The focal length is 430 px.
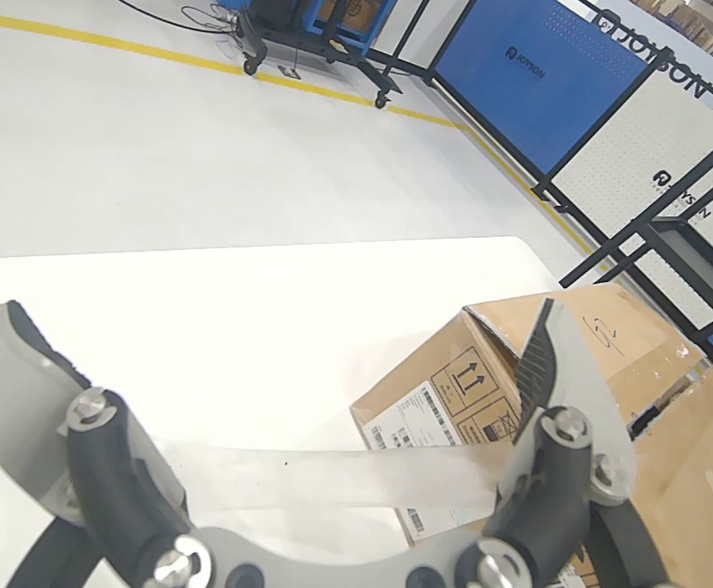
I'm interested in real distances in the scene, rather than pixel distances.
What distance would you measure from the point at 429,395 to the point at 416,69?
3.983 m

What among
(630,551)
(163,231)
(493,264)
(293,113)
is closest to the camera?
(630,551)

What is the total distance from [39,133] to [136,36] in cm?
97.2

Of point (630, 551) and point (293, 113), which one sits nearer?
point (630, 551)

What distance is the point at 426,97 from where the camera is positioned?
138.28 inches

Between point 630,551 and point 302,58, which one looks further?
point 302,58

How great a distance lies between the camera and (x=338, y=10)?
8.527ft

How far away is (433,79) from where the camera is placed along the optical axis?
379.9cm

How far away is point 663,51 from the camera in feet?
8.457

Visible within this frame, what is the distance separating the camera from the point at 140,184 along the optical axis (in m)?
1.364

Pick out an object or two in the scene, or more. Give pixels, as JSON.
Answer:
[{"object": "box", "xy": [689, 474]}]

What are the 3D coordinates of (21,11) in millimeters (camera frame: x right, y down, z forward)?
(-1425, -1204, 1636)

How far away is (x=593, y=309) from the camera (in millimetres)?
405

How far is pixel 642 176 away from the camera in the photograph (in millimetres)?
2755

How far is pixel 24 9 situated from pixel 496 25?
317.0 cm

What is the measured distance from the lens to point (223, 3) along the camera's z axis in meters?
2.630

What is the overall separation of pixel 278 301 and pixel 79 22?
217.5cm

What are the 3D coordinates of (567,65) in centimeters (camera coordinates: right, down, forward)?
(150.0, -162.7, 299.0)
